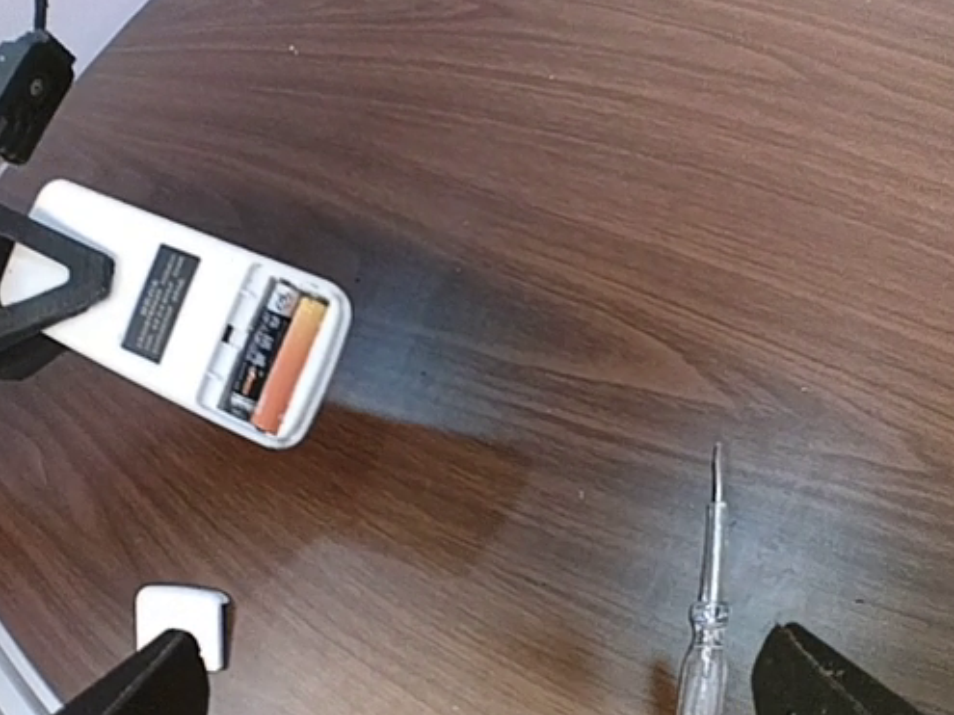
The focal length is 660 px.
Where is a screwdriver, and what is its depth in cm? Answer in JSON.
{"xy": [704, 669], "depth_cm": 18.8}
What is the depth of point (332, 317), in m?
0.195
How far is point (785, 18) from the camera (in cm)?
31.8
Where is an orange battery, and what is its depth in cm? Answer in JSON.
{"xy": [311, 313], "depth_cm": 19.5}
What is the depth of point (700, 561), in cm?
21.3
